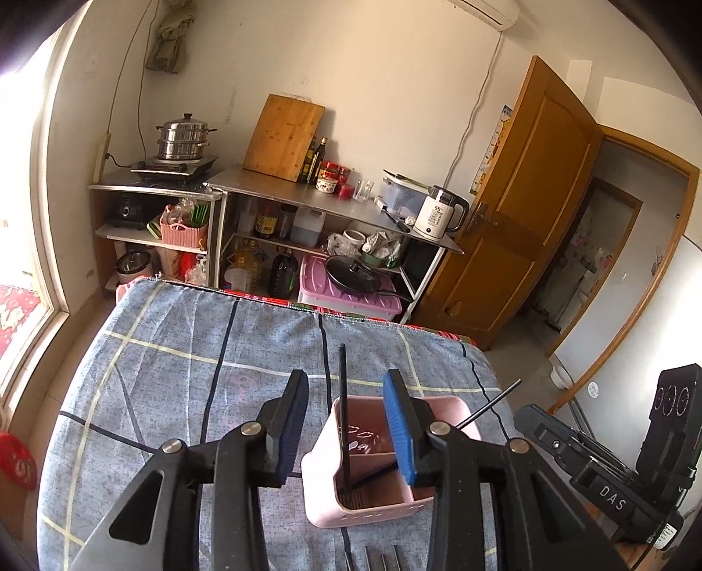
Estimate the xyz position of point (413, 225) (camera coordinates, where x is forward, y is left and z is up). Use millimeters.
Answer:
(1237, -320, 399)

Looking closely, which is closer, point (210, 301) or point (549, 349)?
point (210, 301)

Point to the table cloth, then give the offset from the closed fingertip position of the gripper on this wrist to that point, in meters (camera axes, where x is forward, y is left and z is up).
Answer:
(176, 373), offset (0.181, 0.237, -0.056)

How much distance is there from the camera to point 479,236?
1296 millimetres

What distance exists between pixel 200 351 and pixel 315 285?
0.978m

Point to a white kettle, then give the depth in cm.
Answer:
(438,215), 110.7 cm

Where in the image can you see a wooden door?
(517, 211)

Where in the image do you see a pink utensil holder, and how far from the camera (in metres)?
[368, 495], 0.252 metres

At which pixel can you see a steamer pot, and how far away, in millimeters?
[184, 141], 859 millimeters

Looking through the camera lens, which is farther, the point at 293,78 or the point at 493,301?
the point at 493,301

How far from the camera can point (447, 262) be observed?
1.384 m

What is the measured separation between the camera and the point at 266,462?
0.065 meters

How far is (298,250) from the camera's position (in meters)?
1.443

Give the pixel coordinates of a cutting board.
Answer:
[283,136]

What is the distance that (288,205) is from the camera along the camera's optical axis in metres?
1.333

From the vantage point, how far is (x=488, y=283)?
1.513 m

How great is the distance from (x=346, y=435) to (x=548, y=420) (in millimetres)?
149

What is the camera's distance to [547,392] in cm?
182.2

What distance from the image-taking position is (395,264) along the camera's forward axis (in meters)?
1.589

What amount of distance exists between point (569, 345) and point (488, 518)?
275.3 cm

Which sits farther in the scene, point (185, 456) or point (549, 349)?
point (549, 349)

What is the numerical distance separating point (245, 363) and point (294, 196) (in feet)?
2.923

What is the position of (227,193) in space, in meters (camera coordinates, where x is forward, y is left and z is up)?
(0.949, 0.488, 0.462)
